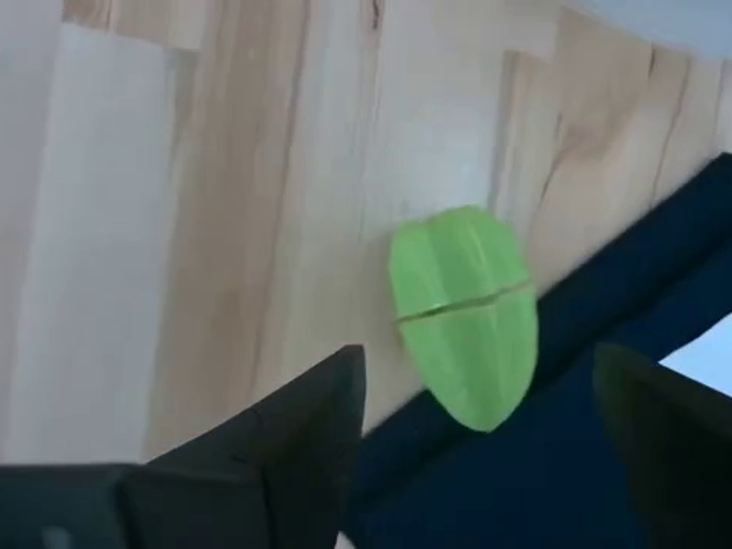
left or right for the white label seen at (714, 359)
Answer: Right
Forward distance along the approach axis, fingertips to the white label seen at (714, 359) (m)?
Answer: Approx. 0.091 m
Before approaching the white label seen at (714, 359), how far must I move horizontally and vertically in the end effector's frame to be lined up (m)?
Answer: Right 0.111 m; down 0.052 m
